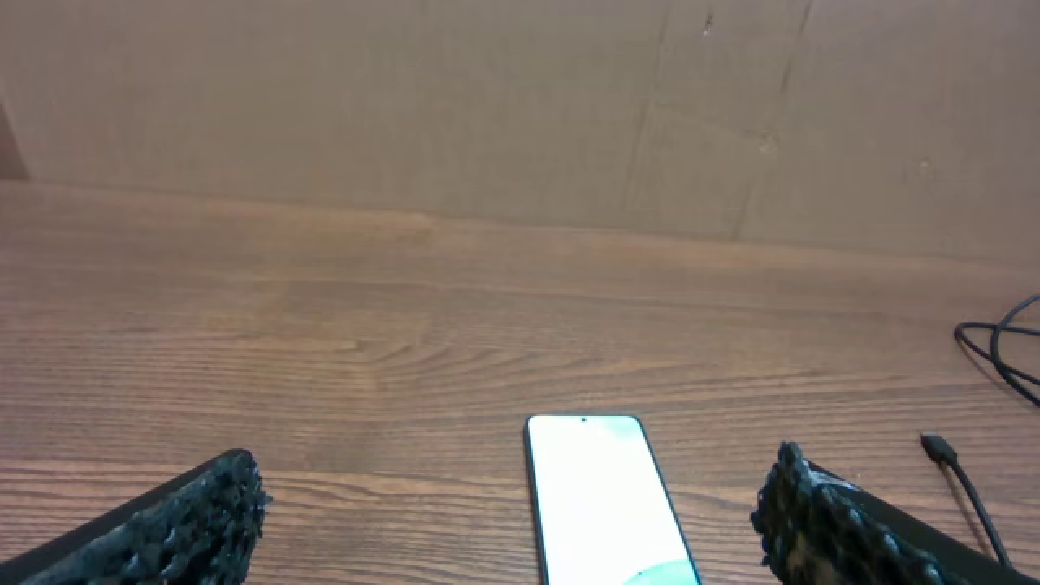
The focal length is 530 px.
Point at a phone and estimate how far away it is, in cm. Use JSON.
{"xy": [611, 541], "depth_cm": 26.5}
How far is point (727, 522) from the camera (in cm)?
29.2
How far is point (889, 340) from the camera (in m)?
0.476
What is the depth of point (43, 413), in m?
0.309
